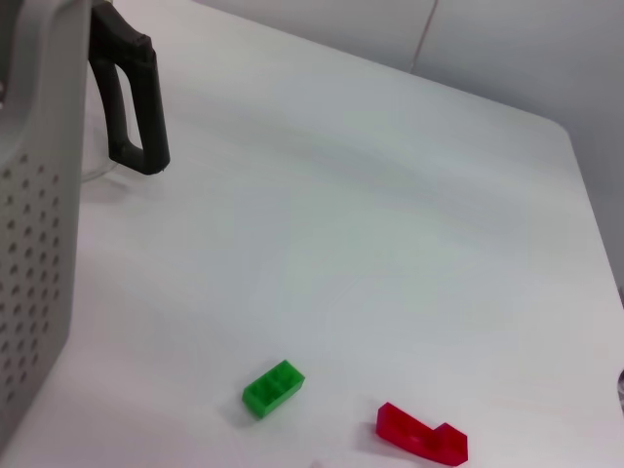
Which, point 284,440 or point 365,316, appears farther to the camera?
point 365,316

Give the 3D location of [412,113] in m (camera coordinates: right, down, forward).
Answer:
(0.115, -0.134, 0.641)

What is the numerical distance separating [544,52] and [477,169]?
22.4 centimetres

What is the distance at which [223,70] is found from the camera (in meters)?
0.61

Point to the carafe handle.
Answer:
[132, 97]

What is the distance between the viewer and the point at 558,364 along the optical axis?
398 mm

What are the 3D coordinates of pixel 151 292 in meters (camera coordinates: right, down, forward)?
(-0.092, 0.033, 0.356)

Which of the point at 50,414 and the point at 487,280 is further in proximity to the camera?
the point at 487,280

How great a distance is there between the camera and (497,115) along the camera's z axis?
0.69 metres

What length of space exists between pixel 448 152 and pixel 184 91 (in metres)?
0.26

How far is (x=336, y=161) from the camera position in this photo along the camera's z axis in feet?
1.72

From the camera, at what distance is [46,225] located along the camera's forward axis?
0.23 metres

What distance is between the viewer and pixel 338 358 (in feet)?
1.16

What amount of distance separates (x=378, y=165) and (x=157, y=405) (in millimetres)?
315

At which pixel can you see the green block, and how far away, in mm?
[274, 387], 315 mm

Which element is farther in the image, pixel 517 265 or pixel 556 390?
pixel 517 265

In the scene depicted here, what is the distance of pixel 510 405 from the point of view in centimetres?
35.9

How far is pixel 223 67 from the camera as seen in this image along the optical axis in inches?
24.10

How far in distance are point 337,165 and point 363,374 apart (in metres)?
0.23
